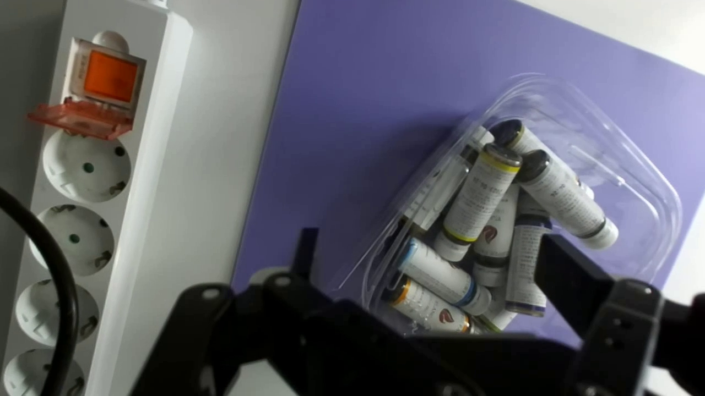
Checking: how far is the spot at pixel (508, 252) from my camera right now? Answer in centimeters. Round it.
Depth: 27 centimeters.

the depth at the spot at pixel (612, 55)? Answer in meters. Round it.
The spot at pixel (612, 55) sits about 0.27 meters away.

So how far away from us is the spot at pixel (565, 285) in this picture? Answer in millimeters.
Looks like 139 millimeters.

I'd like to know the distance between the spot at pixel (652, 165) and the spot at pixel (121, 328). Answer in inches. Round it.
Looks like 15 inches.

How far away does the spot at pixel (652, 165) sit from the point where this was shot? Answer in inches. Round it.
I'd say 12 inches.

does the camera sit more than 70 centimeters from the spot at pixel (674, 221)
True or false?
False

